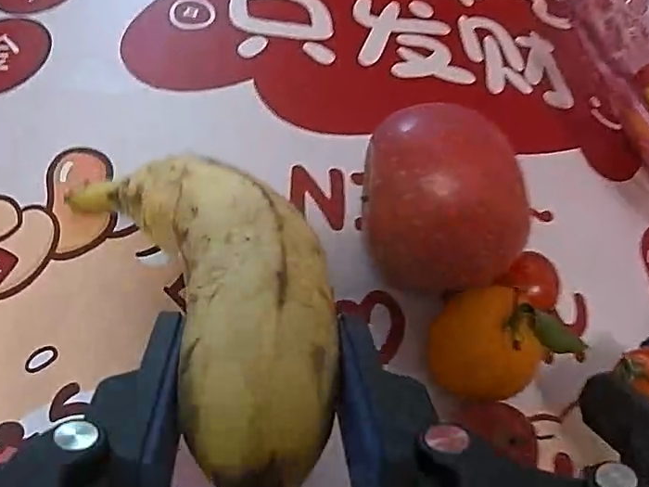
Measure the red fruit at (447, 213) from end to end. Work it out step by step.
True size ≈ 6.1 cm
Opposite edges: (447, 104), (447, 289)
Size in the image = 289 - 104 = 185 px
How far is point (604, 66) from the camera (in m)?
0.22
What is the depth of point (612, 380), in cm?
13.1
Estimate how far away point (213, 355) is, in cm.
10.2
